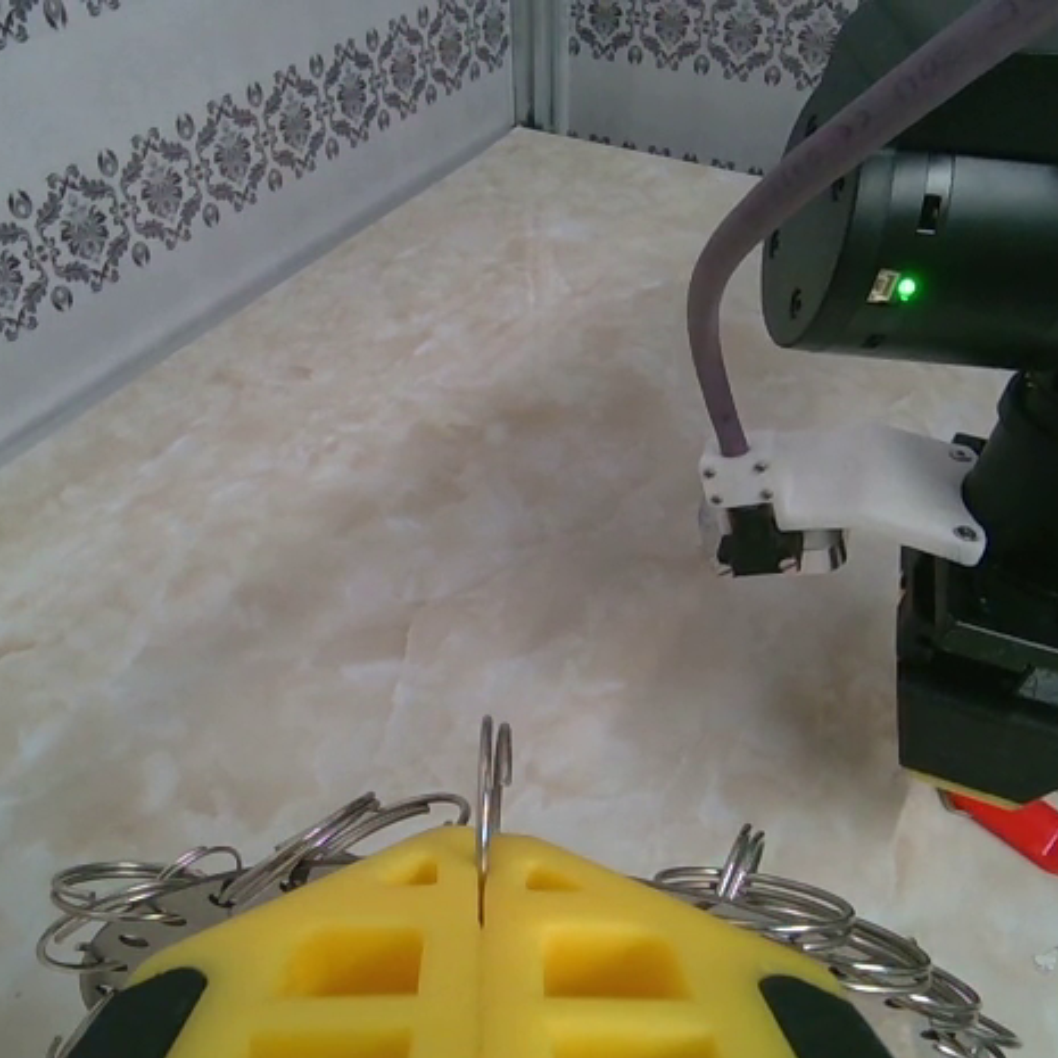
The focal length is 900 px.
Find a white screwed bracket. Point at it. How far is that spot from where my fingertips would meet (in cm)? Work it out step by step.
Where the fingertips would meet: pixel (484, 880), depth ≈ 9.4 cm
White screwed bracket: pixel (831, 490), depth ≈ 24.4 cm
Ahead = object depth − fingertip depth = 24.4 − 9.4 = 15.0 cm
Right of the fingertips ≈ 9.6 cm
Down from the fingertips ≈ -5.2 cm
Straight-line distance = √(ahead² + right² + down²) = √(15.0² + 9.6² + (-5.2)²) = 18.6 cm
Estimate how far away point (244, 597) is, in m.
0.401
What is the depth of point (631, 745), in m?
0.337
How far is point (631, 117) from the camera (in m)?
0.781
